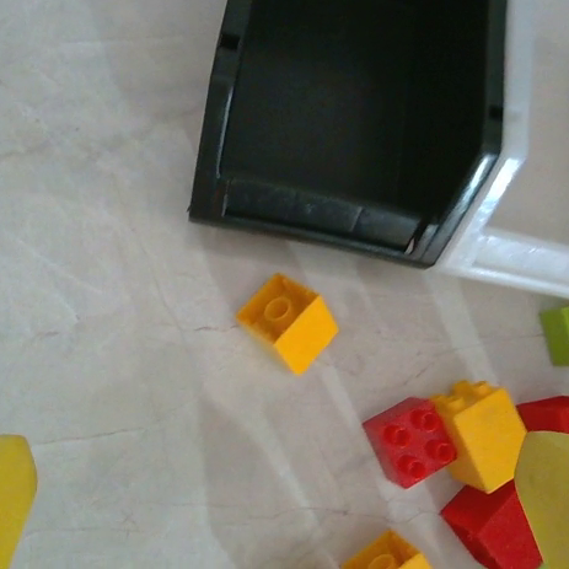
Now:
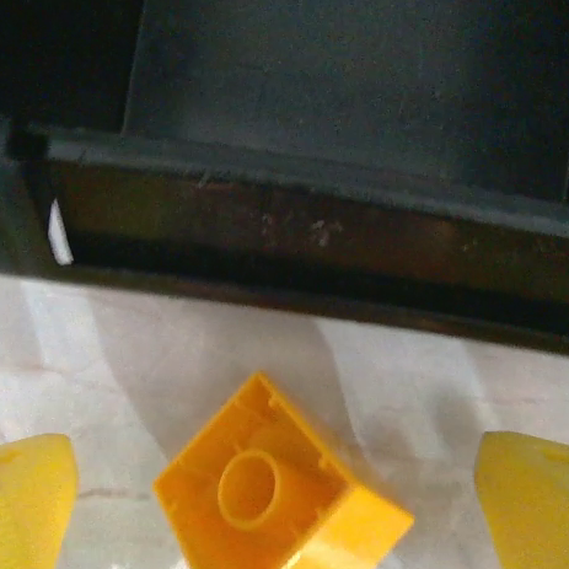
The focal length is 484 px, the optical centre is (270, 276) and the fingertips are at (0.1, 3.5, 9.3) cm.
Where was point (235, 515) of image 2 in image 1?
[271, 317]
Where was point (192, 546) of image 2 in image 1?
[255, 329]
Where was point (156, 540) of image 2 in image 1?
[230, 349]
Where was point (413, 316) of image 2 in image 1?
[334, 240]
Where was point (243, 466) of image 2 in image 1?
[274, 304]
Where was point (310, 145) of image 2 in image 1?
[307, 177]
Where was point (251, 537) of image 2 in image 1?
[279, 326]
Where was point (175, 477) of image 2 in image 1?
[246, 311]
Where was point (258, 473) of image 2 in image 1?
[279, 308]
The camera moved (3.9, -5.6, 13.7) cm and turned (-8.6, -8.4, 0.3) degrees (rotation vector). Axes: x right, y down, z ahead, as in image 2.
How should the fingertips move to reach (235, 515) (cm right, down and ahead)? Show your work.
In image 1: (271, 317)
Lens distortion: small
Corrected for the turn = (271, 317) rotated by (8.6, 8.4, -0.3) degrees = (343, 244)
Shift in y = 244 − 515 = -271 px
Pixels from centre = 244 − 276 = -32 px
Depth = (focal length × move down − pixels from centre × move ahead) / shift = (484 × (-5.6) − (-32) × 13.7) / (-271) = (-2710.4 − (-438.4)) / (-271) = -2272 / (-271) = 8.4 cm
Right of the camera = (x − centre x) × depth / focal length = (235 − 270) × 8.4 / 484 = -0.6 cm
Down from the camera = (y − centre y) × depth / focal length = (515 − 276) × 8.4 / 484 = 4.1 cm
From the fingertips = (right, down, depth) − fingertips = (-0.6, 4.1, 8.4) − (0.1, 3.5, 9.3) = (-0.7, 0.6, -0.9) cm
Between the fingers? yes
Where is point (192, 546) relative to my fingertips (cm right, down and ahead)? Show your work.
In image 1: (255, 329)
Lens distortion: small
Corrected for the turn = (255, 329) rotated by (8.6, 8.4, -0.3) degrees = (326, 256)
Shift in y = 256 − 546 = -290 px
Pixels from centre = 256 − 276 = -20 px
Depth = (focal length × move down − pixels from centre × move ahead) / shift = (484 × (-5.6) − (-20) × 13.7) / (-290) = (-2710.4 − (-274)) / (-290) = -2436.4 / (-290) = 8.4 cm
Right of the camera = (x − centre x) × depth / focal length = (192 − 270) × 8.4 / 484 = -1.4 cm
Down from the camera = (y − centre y) × depth / focal length = (546 − 276) × 8.4 / 484 = 4.7 cm
From the fingertips = (right, down, depth) − fingertips = (-1.4, 4.7, 8.4) − (0.1, 3.5, 9.3) = (-1.5, 1.2, -0.9) cm
Between the fingers? yes
